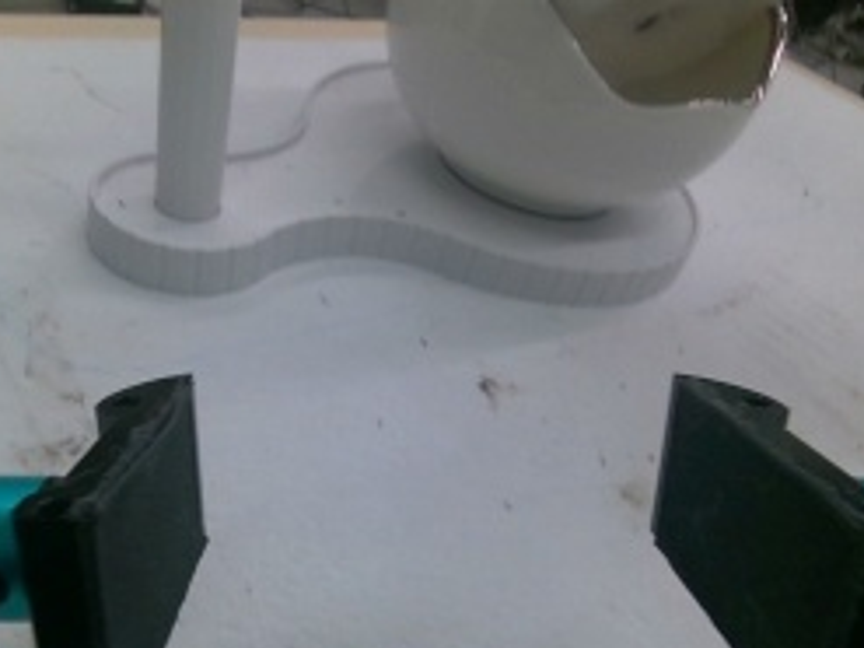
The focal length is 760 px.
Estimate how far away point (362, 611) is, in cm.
16.1
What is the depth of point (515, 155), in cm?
24.7
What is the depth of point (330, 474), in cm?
18.6
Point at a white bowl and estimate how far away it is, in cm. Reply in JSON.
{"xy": [578, 96], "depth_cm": 22.3}
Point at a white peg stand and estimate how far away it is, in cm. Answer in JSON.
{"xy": [344, 190], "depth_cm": 25.7}
